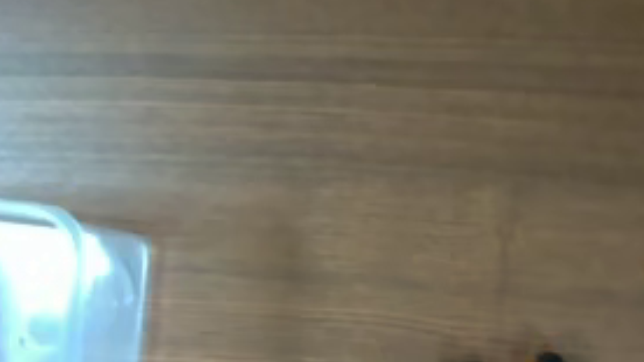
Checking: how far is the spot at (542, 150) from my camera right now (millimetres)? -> Its depth is about 363 mm.
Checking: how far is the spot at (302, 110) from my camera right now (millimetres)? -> Its depth is about 386 mm.
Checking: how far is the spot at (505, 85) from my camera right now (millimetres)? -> Its depth is about 369 mm.
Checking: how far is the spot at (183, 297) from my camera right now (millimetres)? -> Its depth is about 389 mm.
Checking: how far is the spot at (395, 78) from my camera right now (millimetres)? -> Its depth is about 379 mm.
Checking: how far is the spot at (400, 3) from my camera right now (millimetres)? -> Its depth is about 381 mm.
